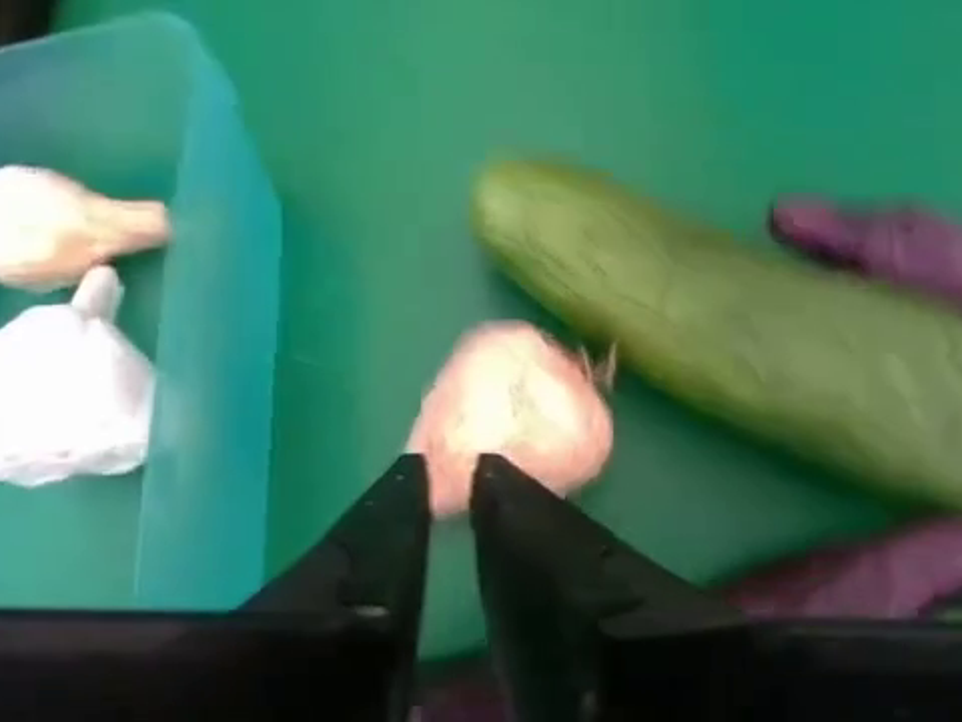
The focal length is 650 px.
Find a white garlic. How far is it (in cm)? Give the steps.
Position in the image: (510, 404)
Edges: (412, 432), (601, 394)
Size in pixels = sqrt((601 - 412)^2 + (432 - 394)^2) = 193 px
True size ≈ 4.6 cm
Distance from the camera = focal length * true size / size in pixels = 650 * 4.6 / 193 = 15.5 cm
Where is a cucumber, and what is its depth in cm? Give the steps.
Position in the image: (750, 341)
Edges: (729, 422), (788, 256)
Size in pixels = sqrt((788 - 729)^2 + (422 - 256)^2) = 176 px
True size ≈ 3.8 cm
Distance from the camera = focal length * true size / size in pixels = 650 * 3.8 / 176 = 14.0 cm
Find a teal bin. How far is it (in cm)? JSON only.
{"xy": [219, 301], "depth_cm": 17.1}
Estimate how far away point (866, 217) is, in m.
0.15
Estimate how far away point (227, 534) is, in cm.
16.7
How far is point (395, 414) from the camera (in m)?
0.19
